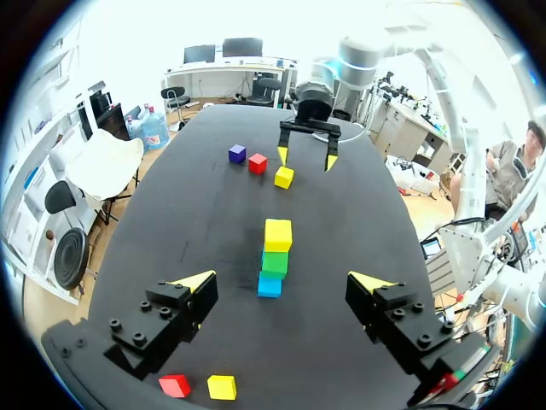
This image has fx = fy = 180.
With the purple cube seen at (237, 151) as reference, camera depth of the yellow cube seen at (277, 241): closer.
The answer for where the red cube seen at (257, 161) is vertically in the image relative to the yellow cube seen at (277, 241) is up.
The displacement taking the purple cube seen at (237, 151) to the blue cube seen at (270, 288), expressed in the camera's left/right, up/down and forward/back, is 9 cm right, 24 cm down and 17 cm back.
the blue cube seen at (270, 288) is the destination; in depth from the camera, the red cube seen at (257, 161) goes closer
